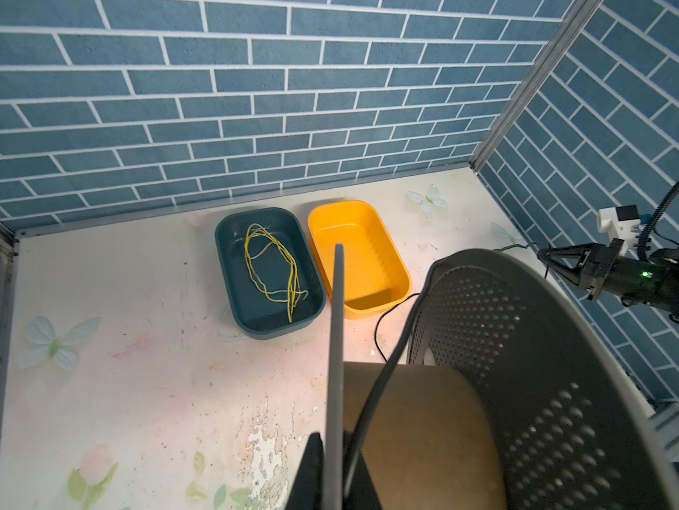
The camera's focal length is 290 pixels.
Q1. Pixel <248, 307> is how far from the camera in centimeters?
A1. approx. 53.4 centimetres

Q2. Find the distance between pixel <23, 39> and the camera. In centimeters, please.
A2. approx. 37.2 centimetres

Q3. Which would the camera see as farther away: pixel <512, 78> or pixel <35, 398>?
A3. pixel <512, 78>

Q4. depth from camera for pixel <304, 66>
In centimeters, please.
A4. approx. 53.6 centimetres

